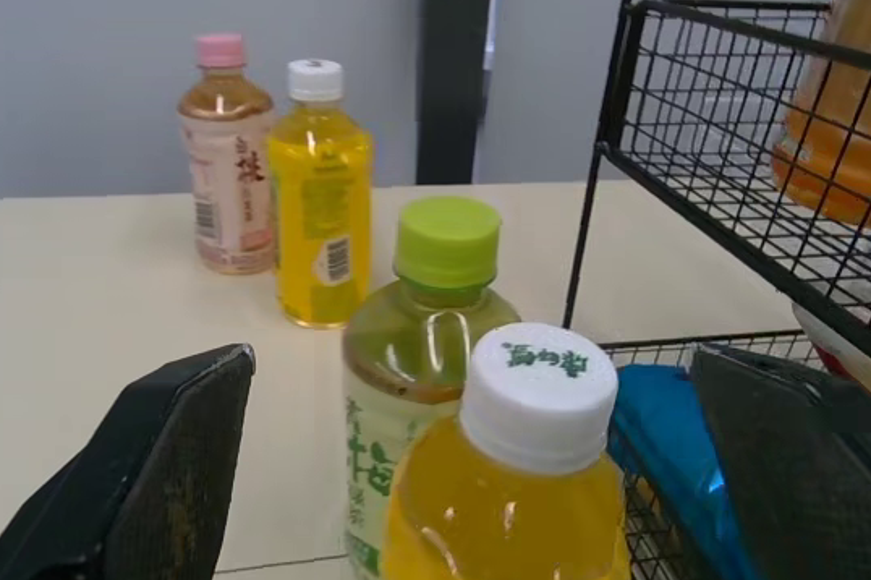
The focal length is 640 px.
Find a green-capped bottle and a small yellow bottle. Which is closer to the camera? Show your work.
Green-capped bottle: at (408, 342), depth ~ 18.6 cm
Small yellow bottle: at (322, 153), depth ~ 34.1 cm
Comparison: 18.6 < 34.1
Answer: green-capped bottle
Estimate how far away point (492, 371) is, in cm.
12.2
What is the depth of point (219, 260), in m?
0.44
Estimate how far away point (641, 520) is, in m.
0.26
